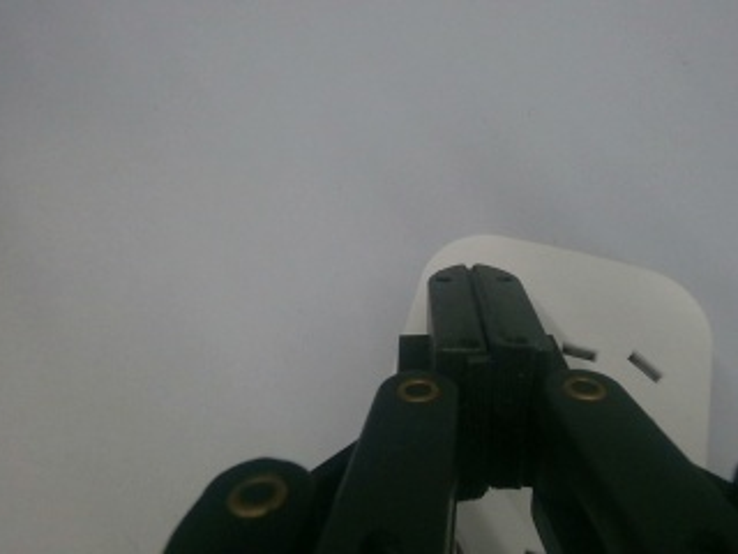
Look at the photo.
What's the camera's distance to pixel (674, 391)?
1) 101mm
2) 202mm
1
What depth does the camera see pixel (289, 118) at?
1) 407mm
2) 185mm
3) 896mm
2
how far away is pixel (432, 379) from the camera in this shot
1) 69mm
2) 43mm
1
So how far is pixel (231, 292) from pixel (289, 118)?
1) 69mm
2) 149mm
1
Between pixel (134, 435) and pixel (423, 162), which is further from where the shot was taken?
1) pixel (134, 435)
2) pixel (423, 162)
2
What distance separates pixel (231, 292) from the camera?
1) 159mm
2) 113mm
1
